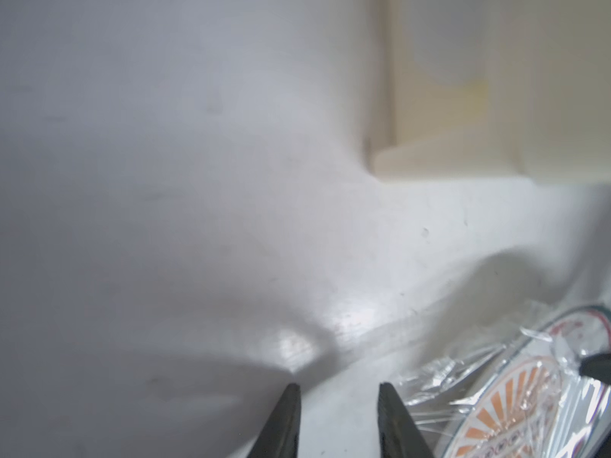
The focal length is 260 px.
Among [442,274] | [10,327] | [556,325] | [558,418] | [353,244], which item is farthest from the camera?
[558,418]

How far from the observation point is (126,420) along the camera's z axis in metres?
0.073

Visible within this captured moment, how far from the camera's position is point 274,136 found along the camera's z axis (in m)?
0.081

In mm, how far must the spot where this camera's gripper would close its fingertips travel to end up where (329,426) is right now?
29

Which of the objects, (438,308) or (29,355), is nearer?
(29,355)

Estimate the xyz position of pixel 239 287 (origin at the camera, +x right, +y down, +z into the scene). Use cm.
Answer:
(-2.1, 1.8, 8.4)

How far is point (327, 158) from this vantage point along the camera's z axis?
0.088 metres

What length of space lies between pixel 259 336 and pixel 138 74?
0.261ft

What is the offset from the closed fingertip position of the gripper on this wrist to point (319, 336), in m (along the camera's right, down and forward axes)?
(0.003, -0.014, 0.005)

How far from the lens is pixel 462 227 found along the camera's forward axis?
123mm

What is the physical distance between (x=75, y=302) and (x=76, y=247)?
0.044 feet

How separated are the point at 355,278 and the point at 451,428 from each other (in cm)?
11.1

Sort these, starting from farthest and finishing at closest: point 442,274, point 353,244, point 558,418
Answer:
point 558,418, point 442,274, point 353,244

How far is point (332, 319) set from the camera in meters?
0.100

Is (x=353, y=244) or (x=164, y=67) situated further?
(x=353, y=244)

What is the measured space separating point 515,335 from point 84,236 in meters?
0.217

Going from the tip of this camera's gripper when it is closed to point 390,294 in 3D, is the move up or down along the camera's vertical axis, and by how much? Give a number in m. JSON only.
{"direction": "up", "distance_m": 0.026}

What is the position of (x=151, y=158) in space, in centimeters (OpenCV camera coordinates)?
(-4.1, -1.7, 6.9)

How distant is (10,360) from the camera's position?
0.063 m

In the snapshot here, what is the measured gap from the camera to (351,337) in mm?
104

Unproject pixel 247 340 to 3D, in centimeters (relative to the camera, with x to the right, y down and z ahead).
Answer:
(-2.0, 3.6, 8.8)

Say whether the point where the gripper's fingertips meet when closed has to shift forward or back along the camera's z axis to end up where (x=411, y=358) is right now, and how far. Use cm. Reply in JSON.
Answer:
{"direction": "forward", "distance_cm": 2.4}

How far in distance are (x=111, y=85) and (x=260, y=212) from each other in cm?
4.7

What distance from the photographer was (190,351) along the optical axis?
80 millimetres

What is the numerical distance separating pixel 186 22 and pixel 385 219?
0.281 feet

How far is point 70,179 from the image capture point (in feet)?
0.208

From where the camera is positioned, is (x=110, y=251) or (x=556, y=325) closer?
(x=110, y=251)
